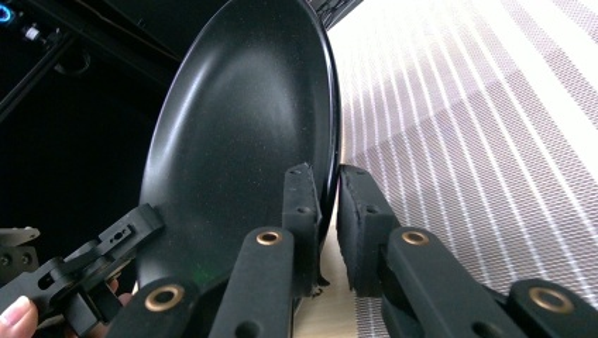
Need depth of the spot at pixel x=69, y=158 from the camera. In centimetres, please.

133.7 cm.

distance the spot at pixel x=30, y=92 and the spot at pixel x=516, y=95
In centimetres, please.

169.2 cm.

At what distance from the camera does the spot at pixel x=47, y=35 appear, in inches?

50.3 in.

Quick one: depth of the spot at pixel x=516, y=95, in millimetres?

200 mm.

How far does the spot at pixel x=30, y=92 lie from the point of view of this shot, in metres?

1.281 m.

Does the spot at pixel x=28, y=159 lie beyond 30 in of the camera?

Yes.

